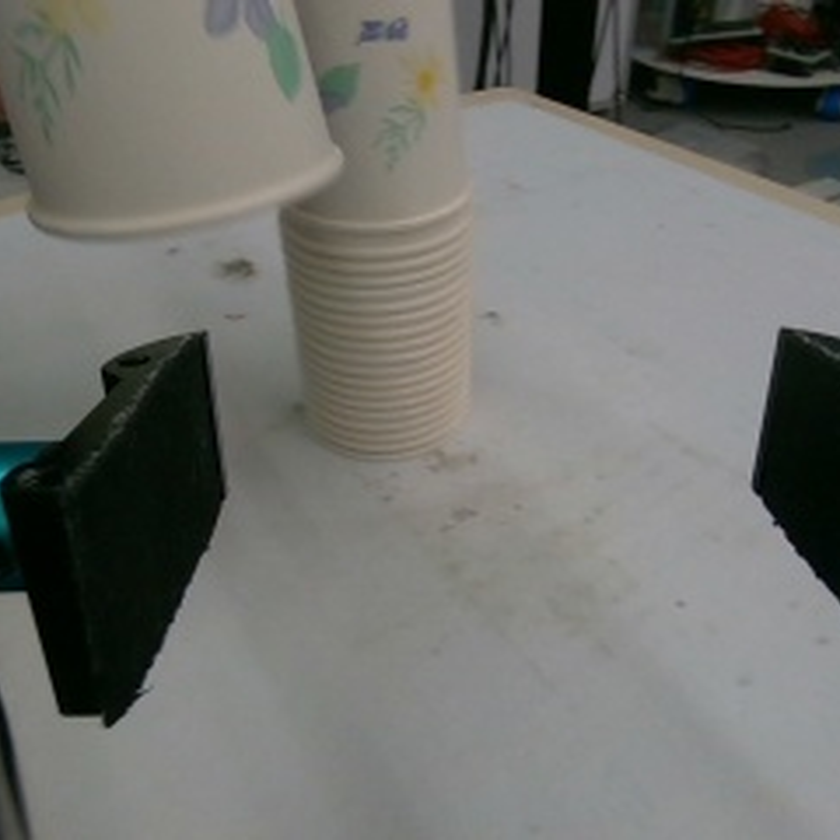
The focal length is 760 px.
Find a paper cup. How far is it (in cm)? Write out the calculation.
Position in the image: (159, 92)
Endpoints: (12, 119), (320, 119)
Apparent size = 320 - 12 = 308 px
Real size ~ 5.9 cm
Distance from the camera = focal length * real size / apparent size = 760 * 5.9 / 308 = 14.6 cm
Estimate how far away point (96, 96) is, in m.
0.14
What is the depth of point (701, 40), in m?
2.80
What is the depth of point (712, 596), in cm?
25.6
